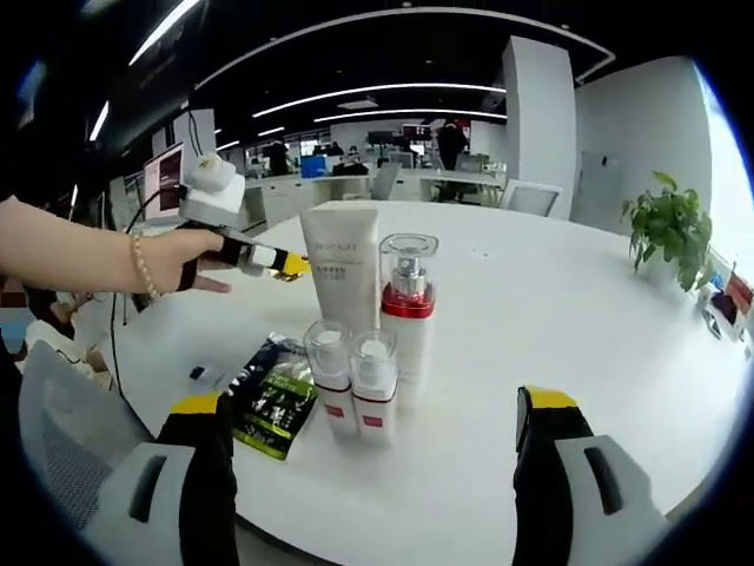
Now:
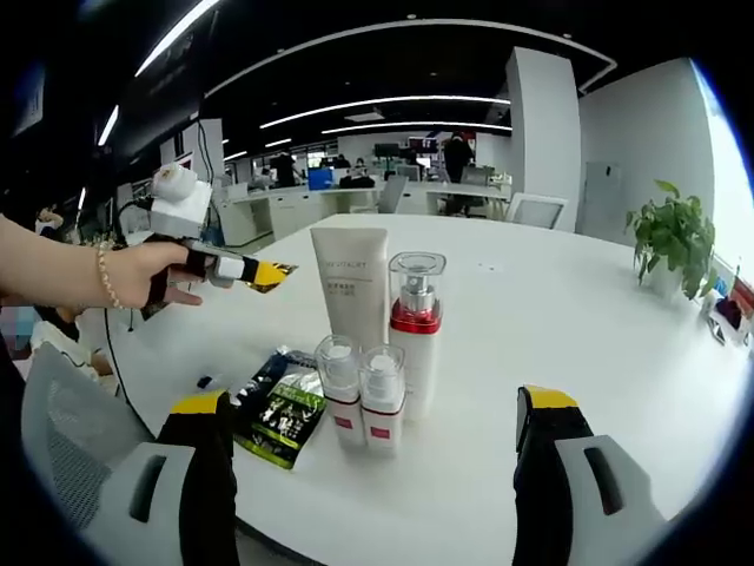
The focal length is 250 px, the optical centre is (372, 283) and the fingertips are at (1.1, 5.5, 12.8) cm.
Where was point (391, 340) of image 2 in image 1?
[383, 324]
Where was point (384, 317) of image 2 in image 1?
[375, 301]
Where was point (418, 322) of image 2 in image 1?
[410, 306]
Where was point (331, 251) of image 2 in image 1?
[320, 233]
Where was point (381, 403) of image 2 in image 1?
[372, 391]
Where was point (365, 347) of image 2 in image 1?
[356, 332]
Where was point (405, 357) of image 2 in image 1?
[397, 343]
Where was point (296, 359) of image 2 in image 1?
[288, 347]
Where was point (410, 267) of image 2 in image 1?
[401, 248]
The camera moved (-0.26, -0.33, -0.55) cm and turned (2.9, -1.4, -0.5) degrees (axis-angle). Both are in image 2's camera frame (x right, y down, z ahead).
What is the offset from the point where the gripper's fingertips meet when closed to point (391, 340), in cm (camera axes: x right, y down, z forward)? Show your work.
Same point in image 1: (383, 324)
Lens distortion: small
Without the rotation = (383, 324) rotated by (-2.9, 1.4, 0.5) degrees = (389, 337)
Shift in y = 337 − 340 = -3 px, too small to triangulate
Depth ≈ 18.7 cm
Right of the camera = (x − centre x) × depth / focal length = (391 − 372) × 18.7 / 250 = 1.4 cm
Down from the camera = (y − centre y) × depth / focal length = (340 − 283) × 18.7 / 250 = 4.3 cm
From the fingertips = (right, down, depth) − fingertips = (1.4, 4.3, 18.7) − (1.1, 5.5, 12.8) = (0.3, -1.2, 5.9) cm
Is that point where the fingertips would close? no
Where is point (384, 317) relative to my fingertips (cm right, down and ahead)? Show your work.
Same point in image 1: (375, 301)
Lens distortion: small
Without the rotation = (375, 301) rotated by (-2.9, 1.4, 0.5) degrees = (381, 314)
Shift in x = 381 − 384 = -3 px, too small to triangulate
Depth ≈ 20.5 cm
Right of the camera = (x − centre x) × depth / focal length = (384 − 372) × 20.5 / 250 = 1.0 cm
Down from the camera = (y − centre y) × depth / focal length = (317 − 283) × 20.5 / 250 = 2.8 cm
From the fingertips = (right, down, depth) − fingertips = (1.0, 2.8, 20.5) − (1.1, 5.5, 12.8) = (-0.1, -2.7, 7.7) cm
Is that point where the fingertips would close? no
